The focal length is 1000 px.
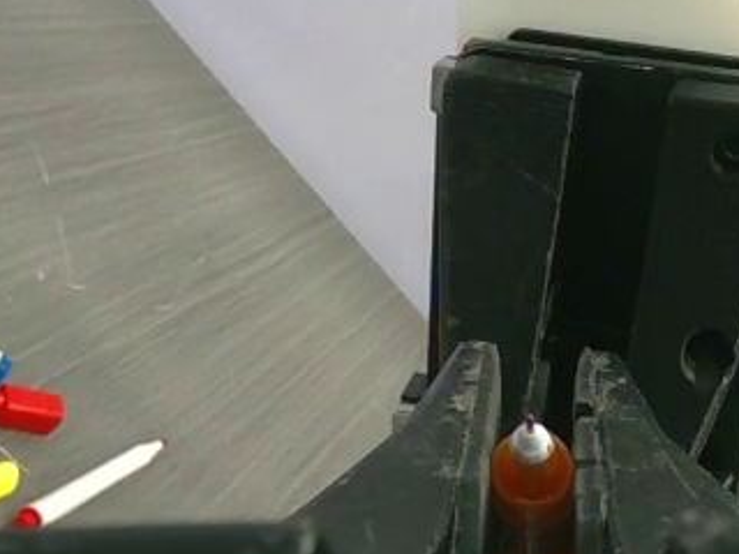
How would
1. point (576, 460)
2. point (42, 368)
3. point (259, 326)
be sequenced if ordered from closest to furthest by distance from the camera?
point (576, 460) < point (42, 368) < point (259, 326)

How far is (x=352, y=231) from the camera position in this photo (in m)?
0.763

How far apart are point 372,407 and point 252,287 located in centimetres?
10.0

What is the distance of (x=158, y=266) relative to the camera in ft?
1.790

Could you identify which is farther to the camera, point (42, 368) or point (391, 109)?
point (391, 109)

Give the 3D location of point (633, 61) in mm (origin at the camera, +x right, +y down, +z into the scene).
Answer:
(45, -37, 164)

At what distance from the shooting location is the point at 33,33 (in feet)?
1.997

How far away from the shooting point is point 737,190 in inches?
5.93

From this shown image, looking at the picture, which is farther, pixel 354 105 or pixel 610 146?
pixel 354 105

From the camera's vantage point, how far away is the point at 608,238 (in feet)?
0.565

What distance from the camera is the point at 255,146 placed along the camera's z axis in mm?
725

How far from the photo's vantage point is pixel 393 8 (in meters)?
0.721

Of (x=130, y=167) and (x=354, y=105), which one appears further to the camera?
(x=354, y=105)

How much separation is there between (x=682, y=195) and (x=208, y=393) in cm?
38.1

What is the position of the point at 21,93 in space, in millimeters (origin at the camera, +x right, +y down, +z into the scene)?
(-179, -97, 561)

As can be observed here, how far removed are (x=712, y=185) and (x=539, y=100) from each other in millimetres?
31

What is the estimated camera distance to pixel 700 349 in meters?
0.159

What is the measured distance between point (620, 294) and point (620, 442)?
3.15 inches

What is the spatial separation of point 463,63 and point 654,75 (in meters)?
0.032

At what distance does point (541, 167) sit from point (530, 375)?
47mm

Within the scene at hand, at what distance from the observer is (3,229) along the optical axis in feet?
1.575

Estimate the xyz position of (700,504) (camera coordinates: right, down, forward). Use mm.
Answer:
(29, 20, 84)

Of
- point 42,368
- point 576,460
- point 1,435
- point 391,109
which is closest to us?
point 576,460
